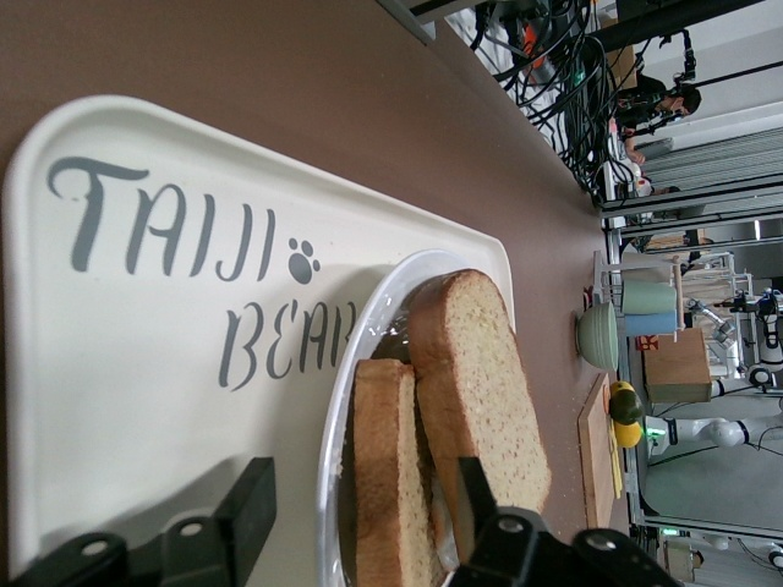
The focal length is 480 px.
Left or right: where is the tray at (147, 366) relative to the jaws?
Left.

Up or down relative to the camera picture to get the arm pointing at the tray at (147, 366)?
Up.

